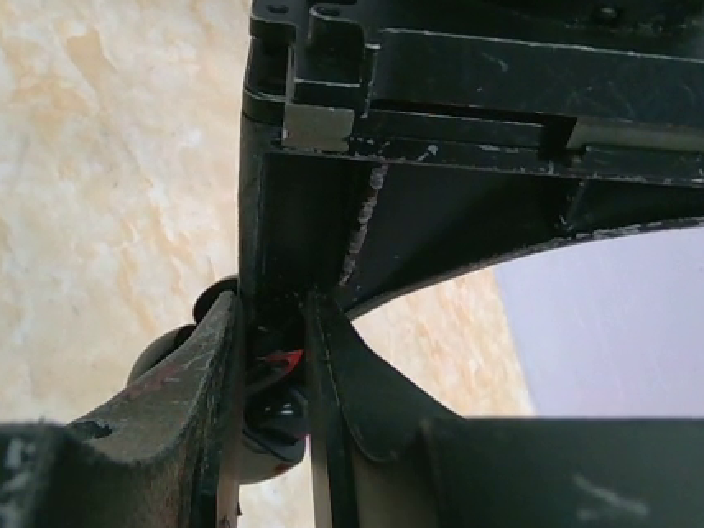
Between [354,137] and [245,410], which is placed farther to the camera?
[245,410]

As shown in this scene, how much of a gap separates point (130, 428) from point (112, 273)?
0.268m

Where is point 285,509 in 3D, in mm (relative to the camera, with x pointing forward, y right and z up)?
(375, -39, -140)

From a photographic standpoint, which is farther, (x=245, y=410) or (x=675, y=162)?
(x=245, y=410)

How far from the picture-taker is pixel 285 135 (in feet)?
0.283

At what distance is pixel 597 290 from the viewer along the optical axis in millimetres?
645

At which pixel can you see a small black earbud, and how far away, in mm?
(273,398), 159 mm

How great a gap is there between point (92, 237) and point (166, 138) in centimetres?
8.8

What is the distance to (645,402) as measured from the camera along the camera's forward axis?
622 mm

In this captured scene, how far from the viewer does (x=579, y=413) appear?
25.87 inches

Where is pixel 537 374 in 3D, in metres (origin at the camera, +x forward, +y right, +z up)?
(0.682, 0.187, -0.111)

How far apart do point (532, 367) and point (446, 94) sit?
63.3cm

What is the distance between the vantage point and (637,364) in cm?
62.4

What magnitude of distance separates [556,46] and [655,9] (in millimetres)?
20

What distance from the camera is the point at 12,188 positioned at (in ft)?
0.957

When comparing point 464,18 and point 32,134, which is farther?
point 32,134

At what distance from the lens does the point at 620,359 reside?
63.3 centimetres

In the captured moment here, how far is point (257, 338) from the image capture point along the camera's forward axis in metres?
0.153
